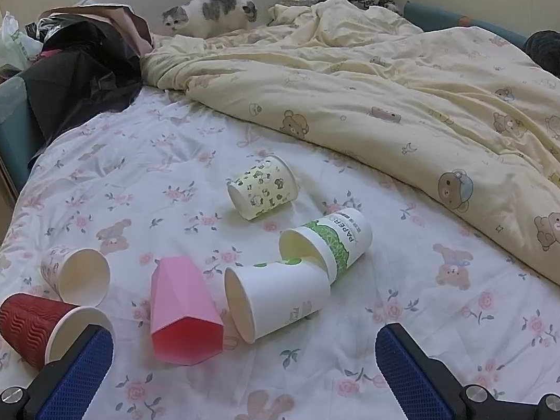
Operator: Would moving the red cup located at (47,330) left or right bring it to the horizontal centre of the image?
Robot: right
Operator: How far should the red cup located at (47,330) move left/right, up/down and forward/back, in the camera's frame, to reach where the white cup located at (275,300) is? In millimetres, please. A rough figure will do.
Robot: right 189, up 26, forward 36
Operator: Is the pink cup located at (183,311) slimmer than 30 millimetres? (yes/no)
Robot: no
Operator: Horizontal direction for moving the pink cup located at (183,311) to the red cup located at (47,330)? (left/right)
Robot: left
